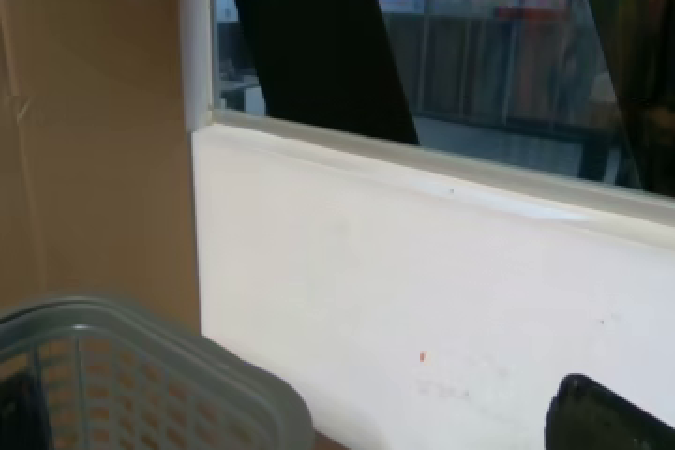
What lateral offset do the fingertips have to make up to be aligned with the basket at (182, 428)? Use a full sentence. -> Laterally, the basket lies away from the gripper tips by 8.7 cm left.
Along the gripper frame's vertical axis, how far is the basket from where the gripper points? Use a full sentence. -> The gripper's vertical error to the basket, expressed in its own frame, is 30.5 cm down.
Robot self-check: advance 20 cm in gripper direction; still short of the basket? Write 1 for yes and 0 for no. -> 1
